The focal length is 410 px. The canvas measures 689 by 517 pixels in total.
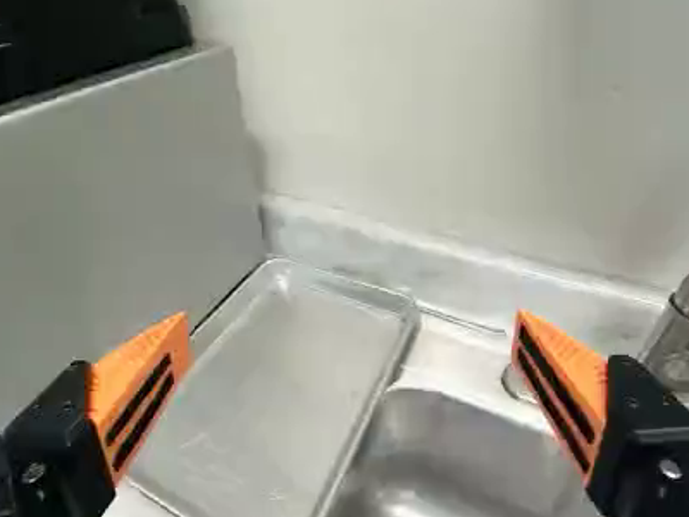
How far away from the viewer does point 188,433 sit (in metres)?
0.421

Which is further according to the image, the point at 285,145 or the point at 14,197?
the point at 285,145

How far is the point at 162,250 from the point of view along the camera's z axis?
1.341 ft

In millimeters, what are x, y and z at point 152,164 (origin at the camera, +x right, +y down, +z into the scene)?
(-173, -85, 363)

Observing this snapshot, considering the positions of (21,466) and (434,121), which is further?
(434,121)

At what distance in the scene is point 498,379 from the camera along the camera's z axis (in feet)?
1.525

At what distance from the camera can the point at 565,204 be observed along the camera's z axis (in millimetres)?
434

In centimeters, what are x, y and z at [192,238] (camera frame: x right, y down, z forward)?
(-16.5, -2.2, 44.3)

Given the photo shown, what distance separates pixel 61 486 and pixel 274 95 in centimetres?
47.8

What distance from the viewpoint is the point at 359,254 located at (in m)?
0.561

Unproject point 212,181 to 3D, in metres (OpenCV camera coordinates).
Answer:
(-0.145, -0.084, 0.444)

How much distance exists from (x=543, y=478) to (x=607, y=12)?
453 millimetres

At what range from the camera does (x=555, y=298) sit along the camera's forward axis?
477mm

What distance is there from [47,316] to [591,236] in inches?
20.46

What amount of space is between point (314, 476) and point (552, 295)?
32.3cm

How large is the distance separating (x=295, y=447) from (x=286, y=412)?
38 mm

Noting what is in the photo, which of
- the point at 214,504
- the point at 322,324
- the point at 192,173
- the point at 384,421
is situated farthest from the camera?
the point at 322,324

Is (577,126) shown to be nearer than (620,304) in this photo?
Yes

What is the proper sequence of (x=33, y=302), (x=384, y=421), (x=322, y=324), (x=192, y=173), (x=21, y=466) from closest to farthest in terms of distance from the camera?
(x=21, y=466), (x=33, y=302), (x=192, y=173), (x=384, y=421), (x=322, y=324)

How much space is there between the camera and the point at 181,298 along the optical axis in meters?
0.457

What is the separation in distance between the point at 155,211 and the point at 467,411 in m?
0.379

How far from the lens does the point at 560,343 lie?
0.150 m

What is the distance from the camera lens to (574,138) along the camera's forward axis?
0.392 metres
